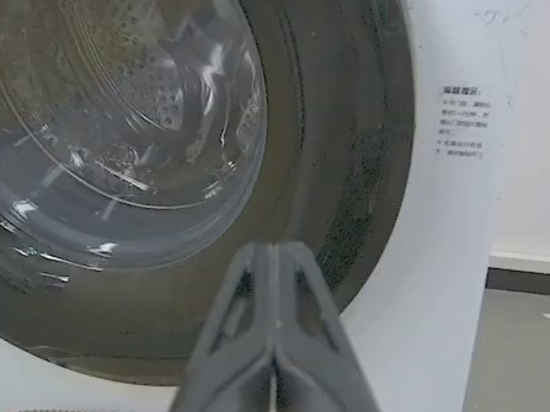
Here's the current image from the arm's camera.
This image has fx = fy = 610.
(1) Less than 1 m from the camera: is that where the surface at column 113, row 358 is?
[A] Yes
[B] No
Solution: A
(2) Less than 0.2 m from the camera: is that where the surface at column 135, row 285 is?
[A] No
[B] Yes
Solution: A
(3) Less than 0.94 m from the camera: is that where the surface at column 479, row 300 is?
[A] Yes
[B] No
Solution: A
(4) Less than 0.8 m from the camera: is that where the surface at column 11, row 304 is?
[A] Yes
[B] No
Solution: A
(5) Less than 0.3 m from the camera: is that where the surface at column 51, row 301 is?
[A] Yes
[B] No
Solution: B
(6) Less than 0.8 m from the camera: is that where the surface at column 39, row 197 is?
[A] No
[B] Yes
Solution: B
